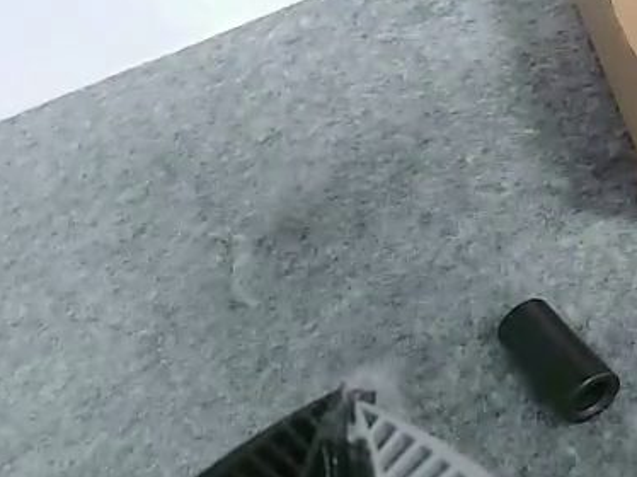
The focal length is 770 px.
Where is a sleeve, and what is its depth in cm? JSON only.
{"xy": [561, 363], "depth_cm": 20.3}
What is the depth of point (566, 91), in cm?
29.6
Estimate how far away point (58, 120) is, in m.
0.43
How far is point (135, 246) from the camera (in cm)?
32.7
